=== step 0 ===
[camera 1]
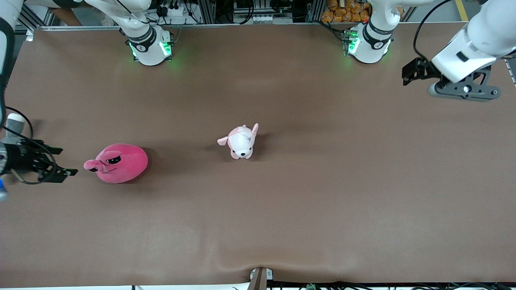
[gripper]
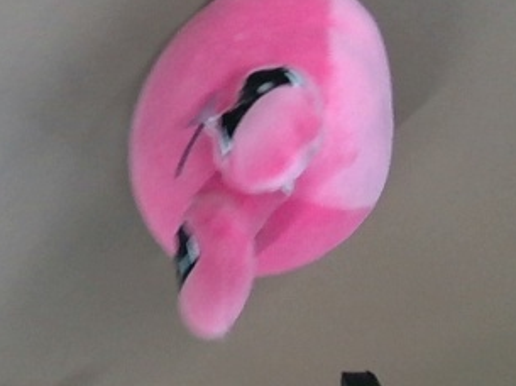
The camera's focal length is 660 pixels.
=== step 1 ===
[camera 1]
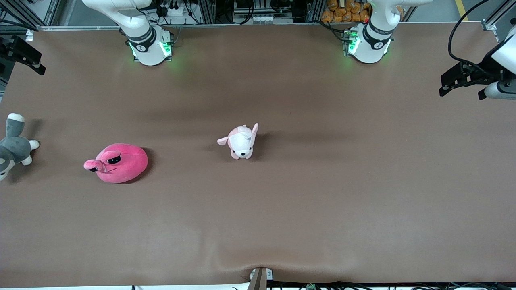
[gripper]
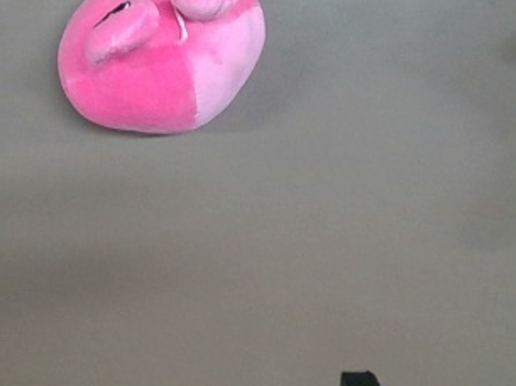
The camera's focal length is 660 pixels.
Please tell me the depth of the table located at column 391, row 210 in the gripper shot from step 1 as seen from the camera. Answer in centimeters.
Approx. 72.0 cm.
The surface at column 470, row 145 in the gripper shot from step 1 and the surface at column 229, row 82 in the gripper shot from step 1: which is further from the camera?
The surface at column 470, row 145 in the gripper shot from step 1.
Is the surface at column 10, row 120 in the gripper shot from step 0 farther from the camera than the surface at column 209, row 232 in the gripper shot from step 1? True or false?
False.
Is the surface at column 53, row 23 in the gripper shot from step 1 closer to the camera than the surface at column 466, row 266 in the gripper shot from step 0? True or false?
False.
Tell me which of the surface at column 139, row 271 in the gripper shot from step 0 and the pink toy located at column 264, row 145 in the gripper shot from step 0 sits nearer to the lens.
The pink toy located at column 264, row 145 in the gripper shot from step 0.
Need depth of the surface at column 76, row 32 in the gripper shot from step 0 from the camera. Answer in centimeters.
Approx. 42.4 cm.
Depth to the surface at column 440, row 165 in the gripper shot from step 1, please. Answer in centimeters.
Approx. 71.7 cm.
